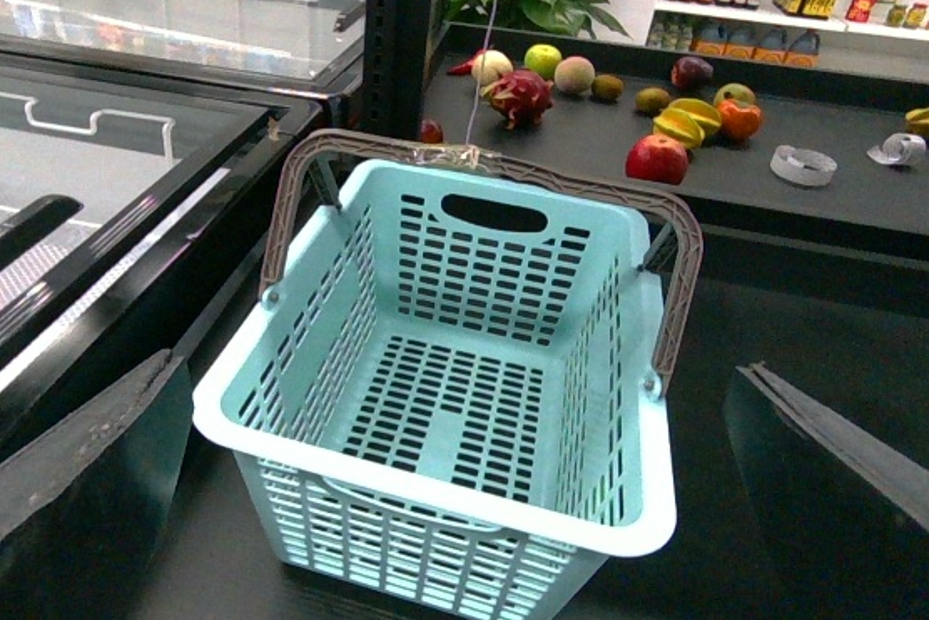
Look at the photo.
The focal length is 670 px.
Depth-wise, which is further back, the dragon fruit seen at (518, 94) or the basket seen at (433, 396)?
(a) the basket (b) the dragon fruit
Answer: b
